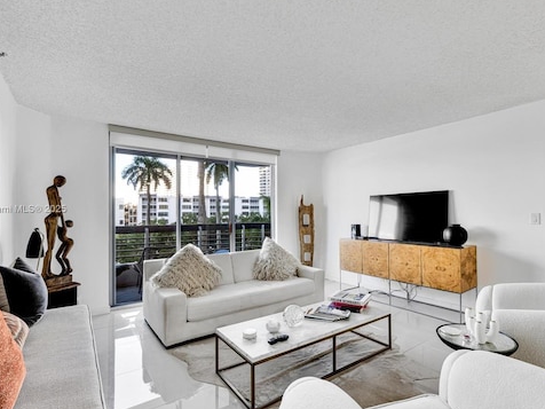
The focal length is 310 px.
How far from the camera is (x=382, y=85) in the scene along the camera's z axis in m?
2.68

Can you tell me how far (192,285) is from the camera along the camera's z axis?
3093 millimetres

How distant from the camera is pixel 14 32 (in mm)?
2001

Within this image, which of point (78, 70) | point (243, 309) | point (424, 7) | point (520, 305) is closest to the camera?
point (424, 7)

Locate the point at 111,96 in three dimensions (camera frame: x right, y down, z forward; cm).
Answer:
(-150, -101, 300)

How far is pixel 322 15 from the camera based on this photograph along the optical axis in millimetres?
1758

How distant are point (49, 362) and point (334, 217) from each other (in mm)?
4513

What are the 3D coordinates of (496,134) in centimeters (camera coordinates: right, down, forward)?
(254, -79, 342)

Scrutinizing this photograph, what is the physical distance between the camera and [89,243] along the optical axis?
3.78 metres

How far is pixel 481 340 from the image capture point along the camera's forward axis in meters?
1.58

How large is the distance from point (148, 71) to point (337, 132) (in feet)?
8.41

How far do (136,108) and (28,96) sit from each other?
3.08 ft

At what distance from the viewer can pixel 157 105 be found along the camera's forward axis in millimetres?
3235

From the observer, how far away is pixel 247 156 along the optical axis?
508cm

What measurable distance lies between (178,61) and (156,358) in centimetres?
237

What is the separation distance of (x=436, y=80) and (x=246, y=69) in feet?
5.24

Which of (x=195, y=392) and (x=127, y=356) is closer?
(x=195, y=392)

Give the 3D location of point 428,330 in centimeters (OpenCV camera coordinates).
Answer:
(160, 129, 307)

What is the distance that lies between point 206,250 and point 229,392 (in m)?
2.77

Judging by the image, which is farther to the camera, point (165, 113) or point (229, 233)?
point (229, 233)

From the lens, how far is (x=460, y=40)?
1971 mm

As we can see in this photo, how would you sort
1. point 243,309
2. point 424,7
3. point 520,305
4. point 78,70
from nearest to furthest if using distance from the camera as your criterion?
point 424,7 → point 520,305 → point 78,70 → point 243,309

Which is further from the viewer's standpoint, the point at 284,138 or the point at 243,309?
the point at 284,138
